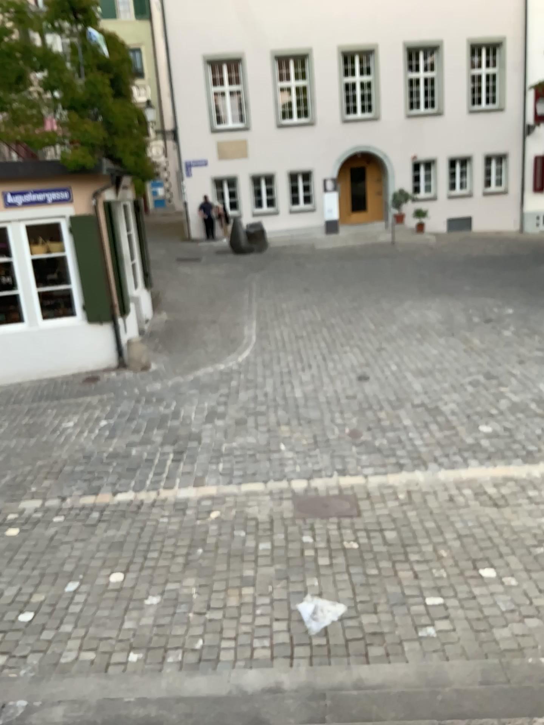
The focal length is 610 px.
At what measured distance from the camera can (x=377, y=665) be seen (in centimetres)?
332

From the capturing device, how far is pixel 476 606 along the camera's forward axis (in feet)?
12.7

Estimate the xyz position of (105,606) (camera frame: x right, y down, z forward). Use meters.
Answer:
(-1.13, 1.65, 4.10)

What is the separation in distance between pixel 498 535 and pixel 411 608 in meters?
1.07

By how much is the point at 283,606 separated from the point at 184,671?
826 mm

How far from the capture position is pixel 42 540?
490 cm

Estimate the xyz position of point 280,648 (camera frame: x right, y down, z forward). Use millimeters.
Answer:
(43, 1691, 3592)

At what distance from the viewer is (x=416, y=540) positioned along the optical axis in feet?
15.0

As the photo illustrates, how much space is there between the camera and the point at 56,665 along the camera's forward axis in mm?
3496

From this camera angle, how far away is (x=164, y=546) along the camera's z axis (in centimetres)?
474

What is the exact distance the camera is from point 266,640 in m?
3.67

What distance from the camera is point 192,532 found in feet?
16.0

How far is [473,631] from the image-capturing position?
365 cm

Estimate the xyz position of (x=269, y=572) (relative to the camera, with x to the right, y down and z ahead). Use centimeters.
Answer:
(-3, 151, 436)
